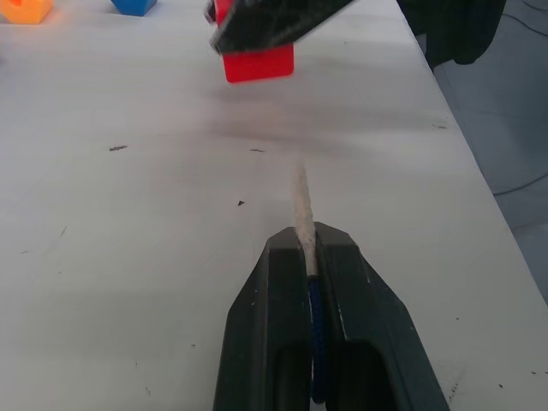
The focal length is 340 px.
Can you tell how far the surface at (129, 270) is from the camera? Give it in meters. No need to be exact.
The surface at (129, 270) sits about 0.11 meters away.
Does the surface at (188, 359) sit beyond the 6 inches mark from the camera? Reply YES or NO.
NO
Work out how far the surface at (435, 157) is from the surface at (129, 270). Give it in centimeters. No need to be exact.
Estimated: 14 centimeters.
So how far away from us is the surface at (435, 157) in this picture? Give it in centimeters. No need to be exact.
I'd say 16 centimeters.
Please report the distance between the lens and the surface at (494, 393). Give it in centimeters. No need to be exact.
9 centimeters.
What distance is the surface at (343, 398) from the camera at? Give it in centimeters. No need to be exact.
It's 6 centimeters away.
